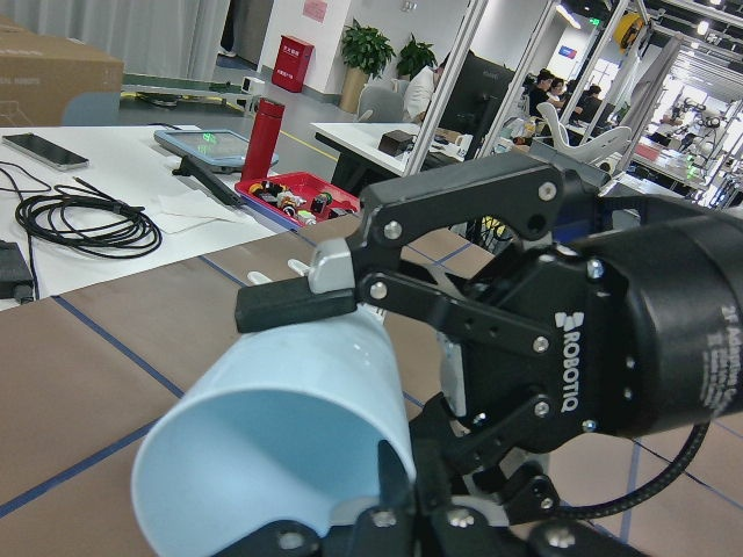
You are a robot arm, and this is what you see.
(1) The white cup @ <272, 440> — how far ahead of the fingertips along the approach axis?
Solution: Around 26 millimetres to go.
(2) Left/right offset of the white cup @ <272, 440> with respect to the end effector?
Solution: It's 48 millimetres to the left.
